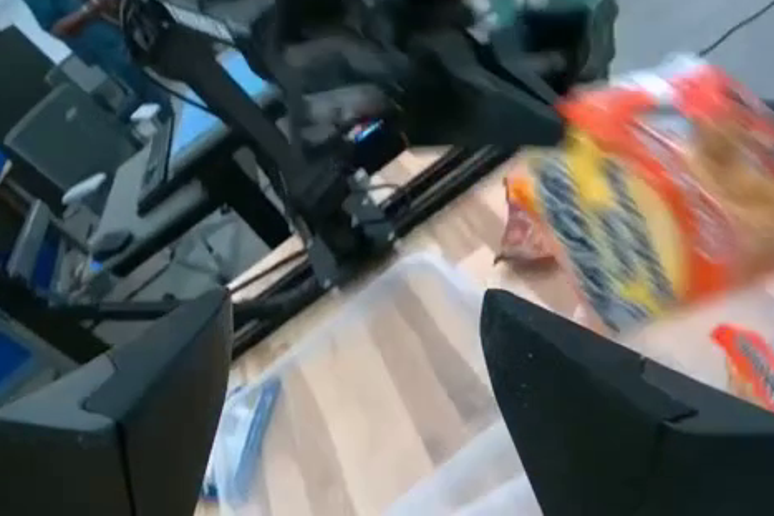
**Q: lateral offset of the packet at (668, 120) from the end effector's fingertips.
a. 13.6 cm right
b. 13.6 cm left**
a. 13.6 cm right

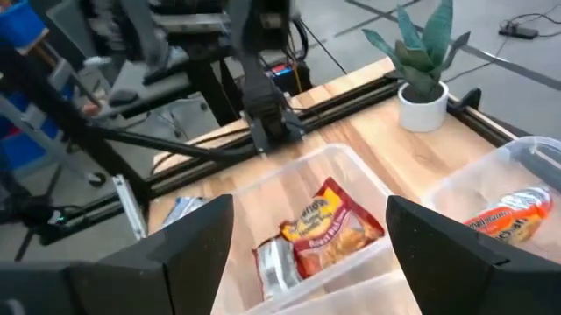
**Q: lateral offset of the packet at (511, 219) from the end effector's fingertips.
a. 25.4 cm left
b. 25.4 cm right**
b. 25.4 cm right

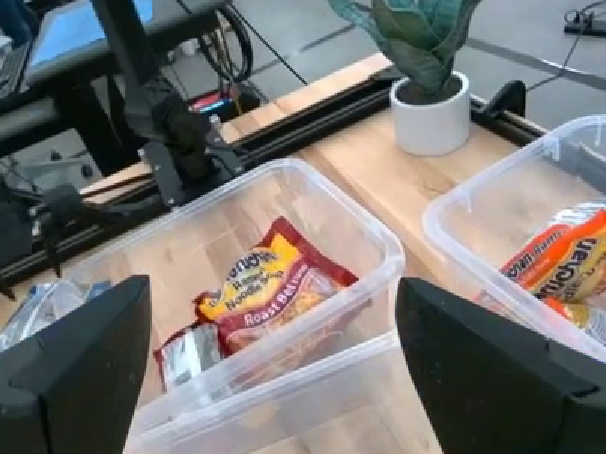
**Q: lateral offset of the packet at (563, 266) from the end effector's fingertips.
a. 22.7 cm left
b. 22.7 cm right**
b. 22.7 cm right

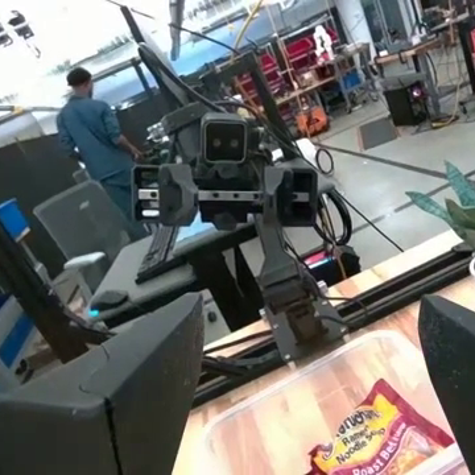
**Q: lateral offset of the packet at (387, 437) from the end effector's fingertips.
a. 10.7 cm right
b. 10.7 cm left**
a. 10.7 cm right

